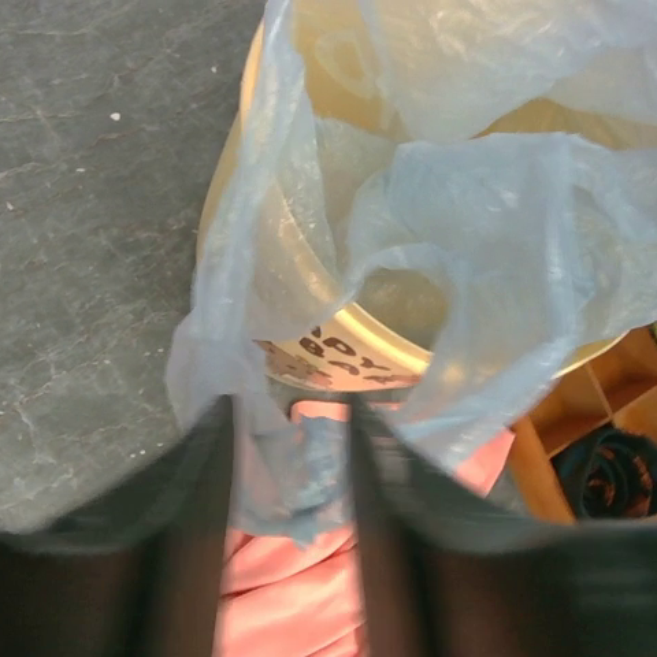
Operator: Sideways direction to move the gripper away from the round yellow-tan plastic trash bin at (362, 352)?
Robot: left
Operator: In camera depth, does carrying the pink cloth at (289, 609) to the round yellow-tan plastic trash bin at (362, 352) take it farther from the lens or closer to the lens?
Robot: closer
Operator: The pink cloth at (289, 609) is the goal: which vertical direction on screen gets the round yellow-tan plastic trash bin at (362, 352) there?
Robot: down
